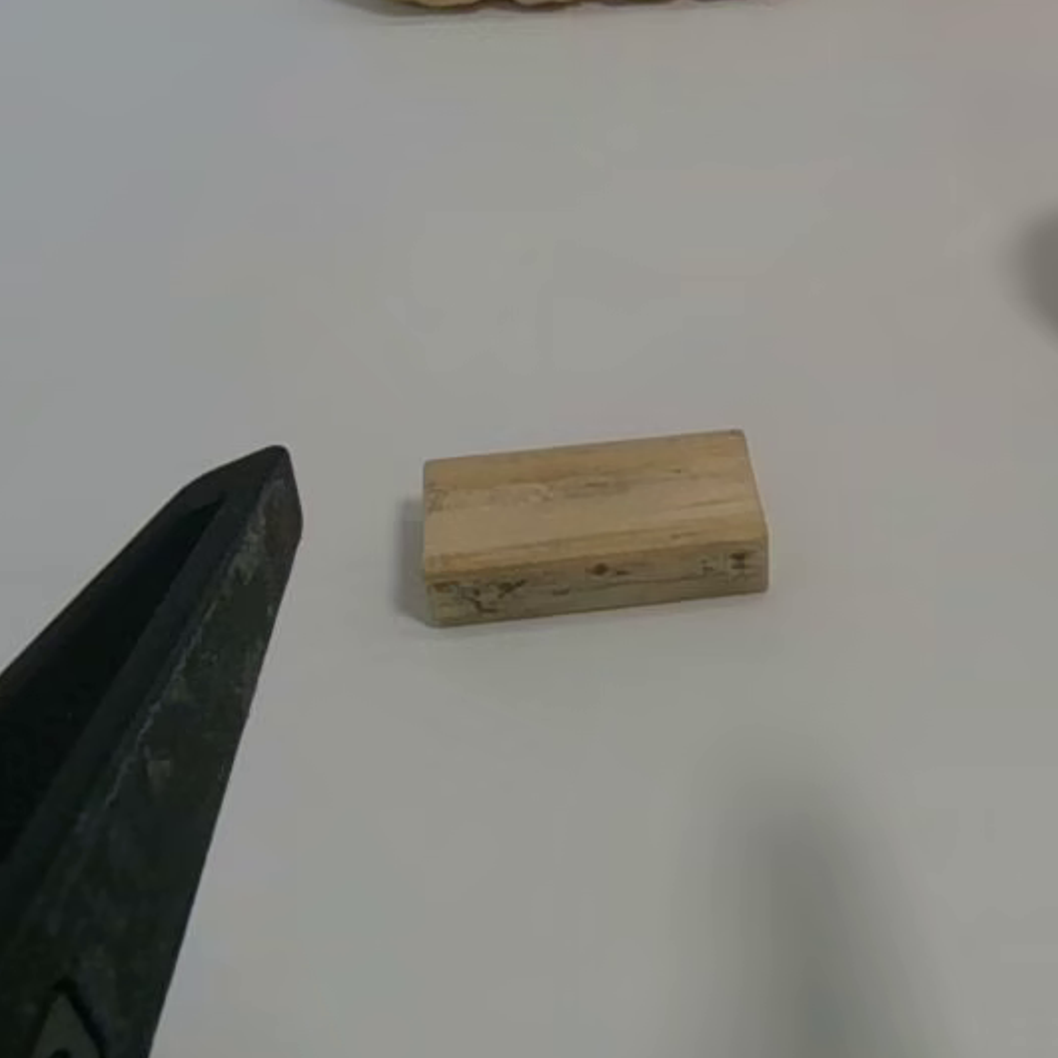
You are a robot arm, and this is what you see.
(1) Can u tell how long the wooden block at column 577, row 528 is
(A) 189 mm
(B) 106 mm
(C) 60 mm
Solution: (C) 60 mm
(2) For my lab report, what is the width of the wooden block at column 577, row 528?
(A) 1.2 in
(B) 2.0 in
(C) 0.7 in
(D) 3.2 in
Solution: (A) 1.2 in
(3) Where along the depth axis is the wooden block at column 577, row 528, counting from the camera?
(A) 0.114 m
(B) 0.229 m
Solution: (B) 0.229 m
